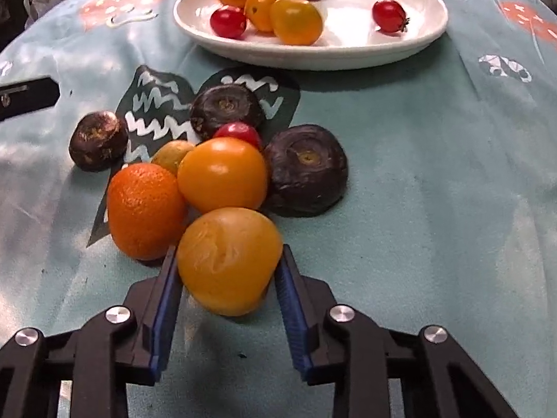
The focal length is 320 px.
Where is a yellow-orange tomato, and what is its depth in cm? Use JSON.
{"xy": [231, 248], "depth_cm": 9.7}
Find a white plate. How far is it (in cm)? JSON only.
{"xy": [354, 52], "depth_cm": 17.1}
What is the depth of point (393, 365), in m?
0.060
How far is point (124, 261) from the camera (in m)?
0.148
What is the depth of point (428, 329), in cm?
6.3
